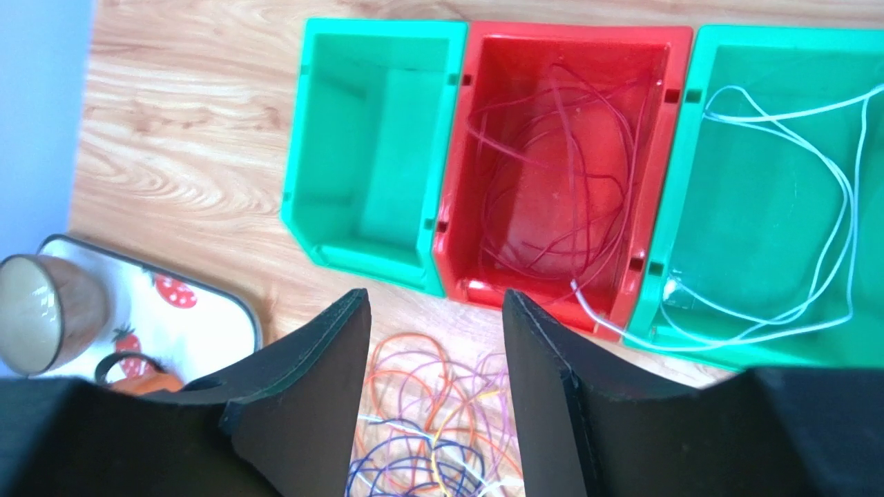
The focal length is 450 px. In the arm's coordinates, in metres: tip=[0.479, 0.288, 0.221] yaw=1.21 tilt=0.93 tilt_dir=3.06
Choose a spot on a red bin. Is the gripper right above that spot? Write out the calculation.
Red bin: at (679, 62)
Spot straight below the gripper: (531, 269)
Error right in the picture ≈ 0.090 m
Error up in the picture ≈ 0.109 m
Picture right, in the arm's axes = (cos(yaw), sin(yaw)) = (cos(1.21), sin(1.21)) = (0.353, 0.936)
Picture up, in the arm's axes = (-sin(yaw), cos(yaw)) = (-0.936, 0.353)
Move = error right × picture right + error up × picture up = 0.090 × (0.353, 0.936) + 0.109 × (-0.936, 0.353) = (-0.070, 0.123) m
Target = tip + move = (0.479, 0.288) + (-0.070, 0.123) = (0.409, 0.411) m
Distance to move = √((-0.070)² + 0.123²) = 0.142 m
Lined up (within 0.02 m)? 0.142 ≥ 0.02, so no
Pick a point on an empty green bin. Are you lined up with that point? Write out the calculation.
Empty green bin: at (373, 134)
Spot straight below the gripper: (531, 269)
Error right in the picture ≈ -0.129 m
Error up in the picture ≈ 0.112 m
Picture right, in the arm's axes = (cos(yaw), sin(yaw)) = (cos(1.21), sin(1.21)) = (0.353, 0.936)
Picture up, in the arm's axes = (-sin(yaw), cos(yaw)) = (-0.936, 0.353)
Move = error right × picture right + error up × picture up = -0.129 × (0.353, 0.936) + 0.112 × (-0.936, 0.353) = (-0.150, -0.081) m
Target = tip + move = (0.479, 0.288) + (-0.150, -0.081) = (0.329, 0.207) m
Distance to move = √((-0.150)² + (-0.081)²) = 0.170 m
Lined up (within 0.02 m)? 0.170 ≥ 0.02, so no
